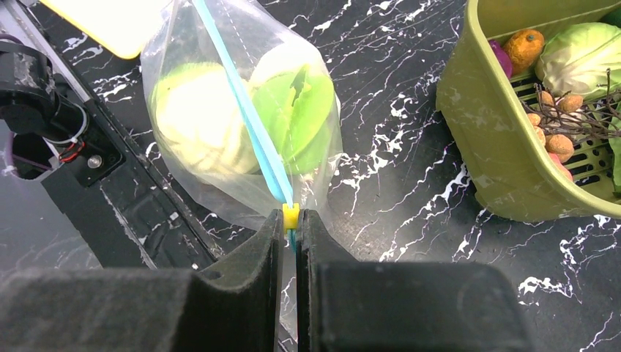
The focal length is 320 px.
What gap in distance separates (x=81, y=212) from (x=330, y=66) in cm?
41.9

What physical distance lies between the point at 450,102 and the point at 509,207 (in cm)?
14.7

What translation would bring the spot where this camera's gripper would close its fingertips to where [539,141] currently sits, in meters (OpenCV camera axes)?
(0.207, -0.050, 0.124)

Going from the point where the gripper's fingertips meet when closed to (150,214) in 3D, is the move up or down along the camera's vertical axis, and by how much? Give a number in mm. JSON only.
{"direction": "down", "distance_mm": 32}

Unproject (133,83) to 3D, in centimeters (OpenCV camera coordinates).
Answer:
(-27.8, -15.1, 49.5)

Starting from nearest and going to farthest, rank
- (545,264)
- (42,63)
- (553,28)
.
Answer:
(42,63), (545,264), (553,28)

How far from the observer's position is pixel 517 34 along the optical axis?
411 mm

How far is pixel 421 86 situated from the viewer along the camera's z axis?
0.48 metres

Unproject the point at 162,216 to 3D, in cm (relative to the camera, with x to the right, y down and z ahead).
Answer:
(-20.4, 5.2, 43.7)

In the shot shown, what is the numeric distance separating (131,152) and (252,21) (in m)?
0.33

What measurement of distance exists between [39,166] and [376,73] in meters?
0.52

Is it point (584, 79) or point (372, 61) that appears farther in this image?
point (372, 61)

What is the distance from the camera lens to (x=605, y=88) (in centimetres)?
39.0

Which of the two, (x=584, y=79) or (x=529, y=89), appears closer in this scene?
(x=584, y=79)

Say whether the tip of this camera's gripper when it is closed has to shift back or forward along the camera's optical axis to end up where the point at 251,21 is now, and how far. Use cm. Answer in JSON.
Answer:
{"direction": "forward", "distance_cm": 8.8}

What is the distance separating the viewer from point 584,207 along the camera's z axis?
0.871 feet

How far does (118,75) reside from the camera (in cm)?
50.1

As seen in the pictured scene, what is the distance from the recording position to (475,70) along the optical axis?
1.076 ft

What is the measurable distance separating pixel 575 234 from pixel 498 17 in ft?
0.97

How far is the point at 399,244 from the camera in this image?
41.5cm

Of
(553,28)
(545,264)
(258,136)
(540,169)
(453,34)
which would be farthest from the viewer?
(453,34)

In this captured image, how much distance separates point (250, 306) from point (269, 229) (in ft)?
0.19

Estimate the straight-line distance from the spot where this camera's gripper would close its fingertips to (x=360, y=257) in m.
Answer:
0.29

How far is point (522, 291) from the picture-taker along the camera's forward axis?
394 mm

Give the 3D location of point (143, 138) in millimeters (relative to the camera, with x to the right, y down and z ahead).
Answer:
(-247, -60, 467)

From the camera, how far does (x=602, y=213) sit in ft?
0.86

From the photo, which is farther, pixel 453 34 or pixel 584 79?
pixel 453 34
